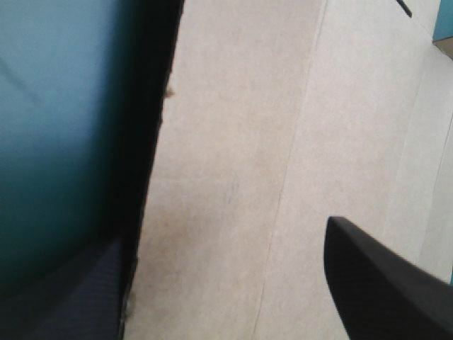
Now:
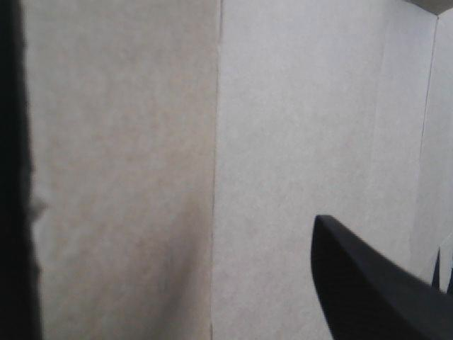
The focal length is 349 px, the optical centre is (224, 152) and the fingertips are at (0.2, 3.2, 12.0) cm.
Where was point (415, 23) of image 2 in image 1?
[446, 72]
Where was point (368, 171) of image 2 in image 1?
[391, 191]
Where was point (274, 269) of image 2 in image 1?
[312, 251]
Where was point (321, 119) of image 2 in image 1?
[365, 134]
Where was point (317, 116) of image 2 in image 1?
[362, 131]
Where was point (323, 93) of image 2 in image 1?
[370, 112]
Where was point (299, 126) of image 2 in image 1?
[349, 135]
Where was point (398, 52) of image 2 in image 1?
[429, 93]
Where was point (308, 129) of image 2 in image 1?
[356, 139]
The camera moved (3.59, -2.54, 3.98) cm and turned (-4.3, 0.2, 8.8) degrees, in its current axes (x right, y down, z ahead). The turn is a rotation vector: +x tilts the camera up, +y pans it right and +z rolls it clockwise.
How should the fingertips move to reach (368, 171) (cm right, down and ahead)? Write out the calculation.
Same point in image 1: (391, 191)
Lens distortion: small
With the camera's turn undone = (391, 191) rotated by (4.3, -0.2, -8.8) degrees = (391, 139)
Parallax in y = 139 − 171 = -32 px
Pixels from centre = 139 − 152 = -13 px
Depth = (focal length × move down − pixels from centre × move ahead) / parallax = (349 × (-2.54) − (-13) × 3.98) / (-32) = (-886.46 − (-51.74)) / (-32) = -834.72 / (-32) = 26.1 cm
Right of the camera = (x − centre x) × depth / focal length = (368 − 224) × 26.1 / 349 = 10.8 cm
Down from the camera = (y − centre y) × depth / focal length = (171 − 152) × 26.1 / 349 = 1.4 cm
From the fingertips = (right, down, depth) − fingertips = (10.8, 1.4, 26.1) − (0.2, 3.2, 12.0) = (10.6, -1.8, 14.1) cm
Between the fingers? no
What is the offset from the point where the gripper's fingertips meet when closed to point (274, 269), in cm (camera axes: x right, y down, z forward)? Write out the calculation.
Same point in image 1: (312, 251)
Lens distortion: small
With the camera's turn undone = (312, 251) rotated by (4.3, -0.2, -8.8) degrees = (321, 209)
Parallax in y = 209 − 269 = -60 px
Pixels from centre = 209 − 152 = 57 px
Depth = (focal length × move down − pixels from centre × move ahead) / parallax = (349 × (-2.54) − 57 × 3.98) / (-60) = (-886.46 − 226.86) / (-60) = -1113.32 / (-60) = 18.6 cm
Right of the camera = (x − centre x) × depth / focal length = (274 − 224) × 18.6 / 349 = 2.7 cm
Down from the camera = (y − centre y) × depth / focal length = (269 − 152) × 18.6 / 349 = 6.2 cm
From the fingertips = (right, down, depth) − fingertips = (2.7, 6.2, 18.6) − (0.2, 3.2, 12.0) = (2.5, 3.0, 6.6) cm
Between the fingers? no
